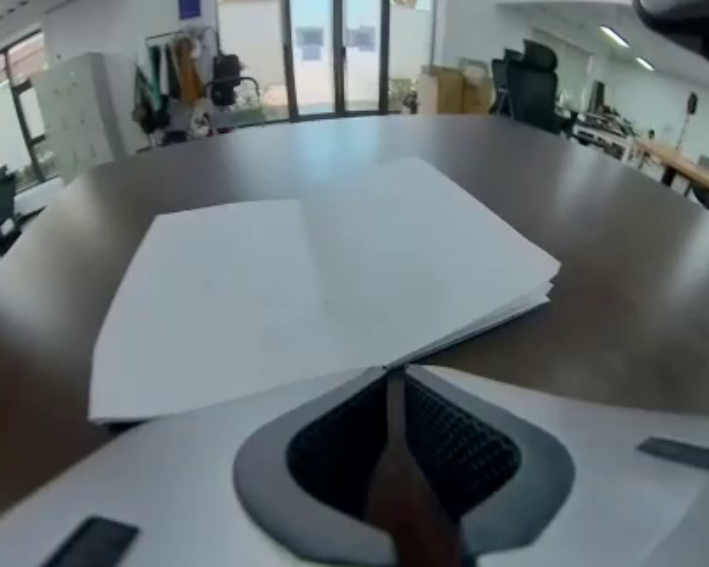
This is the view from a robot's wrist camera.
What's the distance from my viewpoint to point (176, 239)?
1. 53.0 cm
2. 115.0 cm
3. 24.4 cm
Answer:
3
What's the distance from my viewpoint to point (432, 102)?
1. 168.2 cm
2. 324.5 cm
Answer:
2
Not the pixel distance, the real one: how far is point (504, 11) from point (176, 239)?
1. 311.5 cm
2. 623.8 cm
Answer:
2
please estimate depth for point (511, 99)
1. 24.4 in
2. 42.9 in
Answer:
2
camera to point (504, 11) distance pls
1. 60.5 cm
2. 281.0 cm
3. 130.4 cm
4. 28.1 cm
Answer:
2
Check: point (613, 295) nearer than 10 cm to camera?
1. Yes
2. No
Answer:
2
